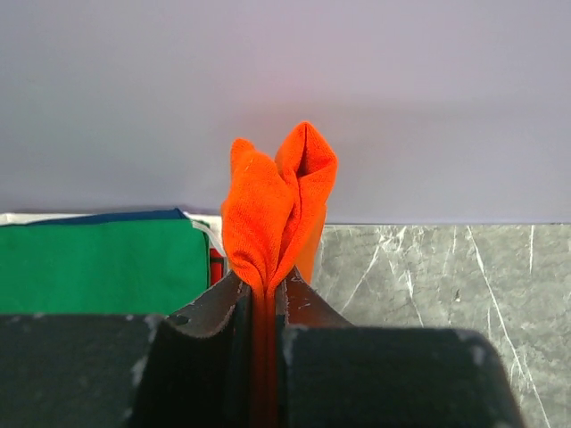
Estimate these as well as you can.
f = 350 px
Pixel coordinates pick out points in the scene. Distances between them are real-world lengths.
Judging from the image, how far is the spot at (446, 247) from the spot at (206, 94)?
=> Just about 362 millimetres.
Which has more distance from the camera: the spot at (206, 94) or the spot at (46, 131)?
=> Probably the spot at (46, 131).
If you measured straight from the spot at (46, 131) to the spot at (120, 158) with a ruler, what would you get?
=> 51 millimetres
